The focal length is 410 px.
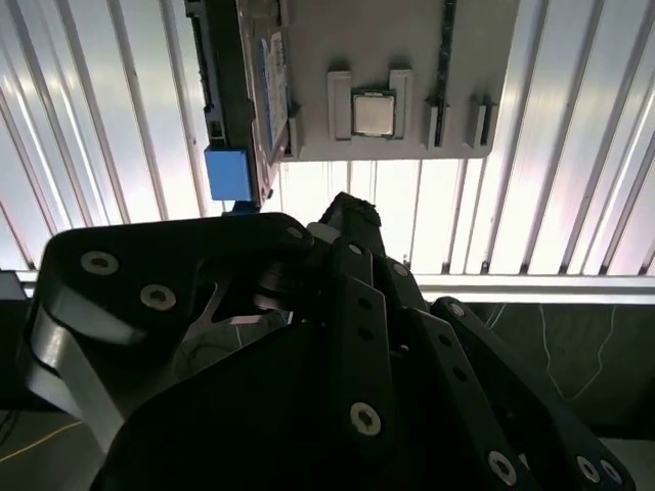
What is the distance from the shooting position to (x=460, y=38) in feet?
0.982

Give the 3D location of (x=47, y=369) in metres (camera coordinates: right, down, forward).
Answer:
(-0.055, 0.025, 0.079)

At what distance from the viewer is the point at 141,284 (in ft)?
0.247

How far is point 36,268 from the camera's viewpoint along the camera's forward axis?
0.432 metres

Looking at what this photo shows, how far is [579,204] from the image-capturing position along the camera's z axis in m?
0.373

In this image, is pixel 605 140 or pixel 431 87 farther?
pixel 605 140

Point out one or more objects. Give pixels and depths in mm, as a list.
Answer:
- disk [261, 91]: 206 mm

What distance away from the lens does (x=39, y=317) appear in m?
0.075

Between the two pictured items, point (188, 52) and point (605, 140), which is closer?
point (188, 52)

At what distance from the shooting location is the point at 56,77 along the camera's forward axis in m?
0.330

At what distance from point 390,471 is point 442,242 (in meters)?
0.351

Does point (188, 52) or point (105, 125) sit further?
point (105, 125)

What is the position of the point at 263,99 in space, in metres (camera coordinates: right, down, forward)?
(-0.033, -0.075, 0.212)

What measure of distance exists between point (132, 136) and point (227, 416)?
34.9 centimetres

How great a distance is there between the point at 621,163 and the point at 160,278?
1.336 ft

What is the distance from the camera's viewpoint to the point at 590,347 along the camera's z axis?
1463 millimetres

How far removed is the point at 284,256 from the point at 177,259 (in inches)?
1.23

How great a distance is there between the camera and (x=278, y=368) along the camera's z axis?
0.078 metres
